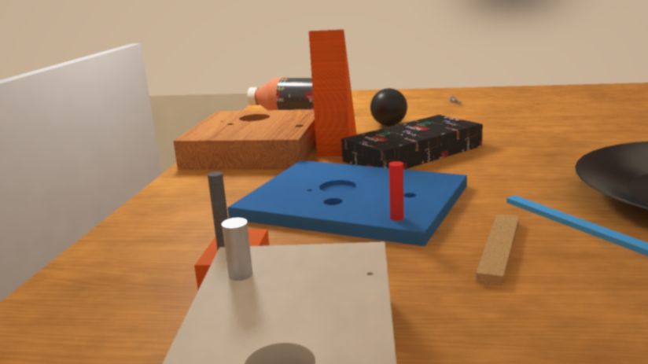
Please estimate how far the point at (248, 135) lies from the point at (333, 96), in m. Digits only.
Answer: 0.117
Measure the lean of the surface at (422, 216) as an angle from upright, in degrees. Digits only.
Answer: 90
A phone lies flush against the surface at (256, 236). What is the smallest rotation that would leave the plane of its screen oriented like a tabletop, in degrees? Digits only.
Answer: 0
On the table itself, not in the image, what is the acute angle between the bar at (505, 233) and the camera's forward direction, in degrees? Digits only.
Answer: 23
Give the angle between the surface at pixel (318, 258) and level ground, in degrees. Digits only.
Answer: 0
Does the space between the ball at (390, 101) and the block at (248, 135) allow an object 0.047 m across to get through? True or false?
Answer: True.
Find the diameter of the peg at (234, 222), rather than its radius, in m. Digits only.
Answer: 0.016
